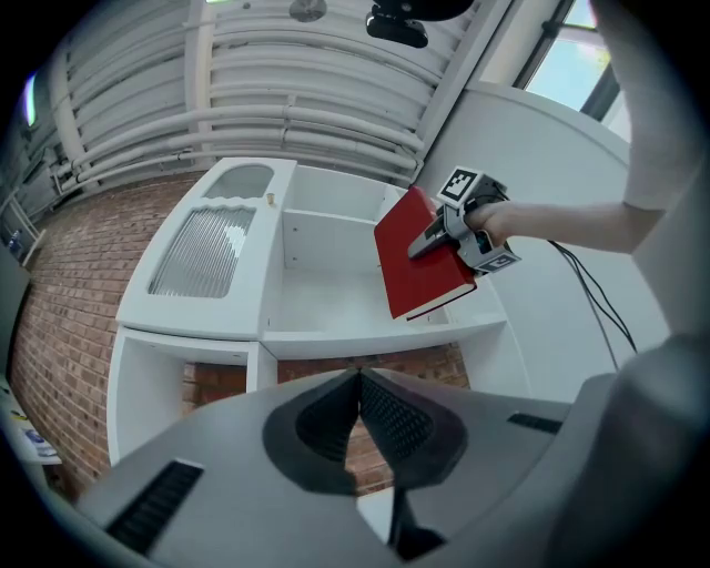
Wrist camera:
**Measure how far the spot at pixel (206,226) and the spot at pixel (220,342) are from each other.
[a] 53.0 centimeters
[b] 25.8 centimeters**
[b]

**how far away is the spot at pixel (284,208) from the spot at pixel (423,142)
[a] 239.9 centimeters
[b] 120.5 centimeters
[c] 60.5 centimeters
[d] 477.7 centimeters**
[b]

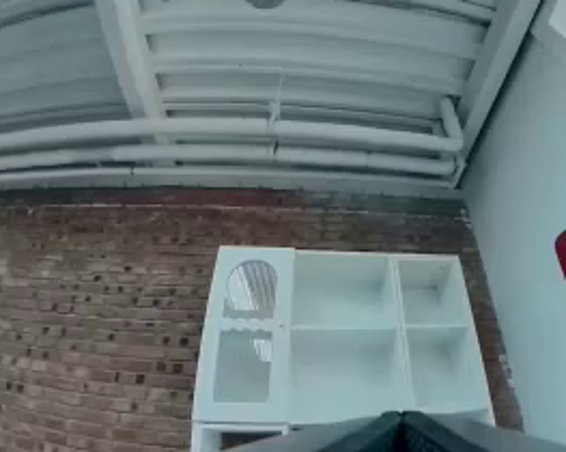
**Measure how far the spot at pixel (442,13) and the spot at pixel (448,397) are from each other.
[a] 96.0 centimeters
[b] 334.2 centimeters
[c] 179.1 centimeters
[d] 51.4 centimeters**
[c]

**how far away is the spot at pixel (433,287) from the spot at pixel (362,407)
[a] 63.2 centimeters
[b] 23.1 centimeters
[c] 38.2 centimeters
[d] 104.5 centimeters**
[a]

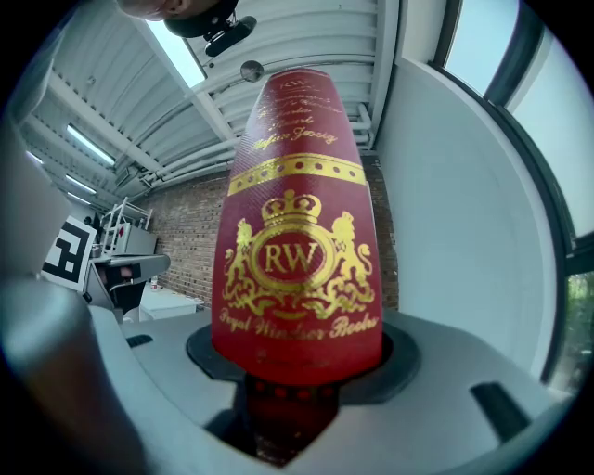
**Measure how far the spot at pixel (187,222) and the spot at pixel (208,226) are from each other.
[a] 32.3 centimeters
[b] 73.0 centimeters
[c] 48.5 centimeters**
[c]

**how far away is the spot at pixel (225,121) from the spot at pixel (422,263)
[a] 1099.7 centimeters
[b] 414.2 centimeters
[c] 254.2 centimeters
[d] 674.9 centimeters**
[c]

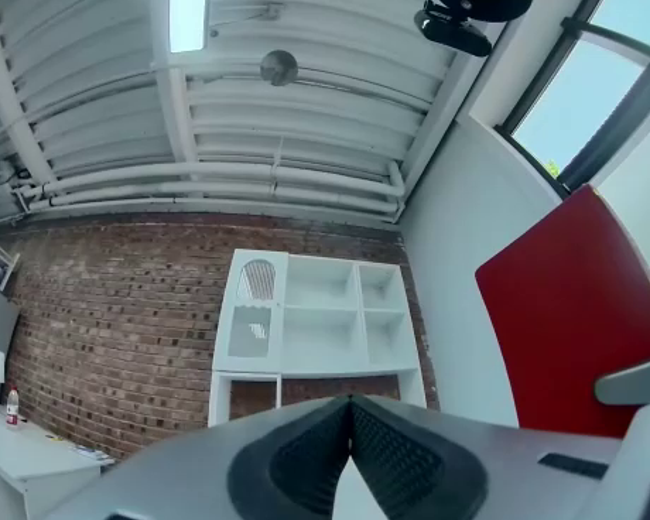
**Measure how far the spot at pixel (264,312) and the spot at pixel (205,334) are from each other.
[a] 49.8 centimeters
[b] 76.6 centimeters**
[a]

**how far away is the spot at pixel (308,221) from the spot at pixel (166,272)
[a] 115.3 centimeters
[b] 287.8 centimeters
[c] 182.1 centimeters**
[a]

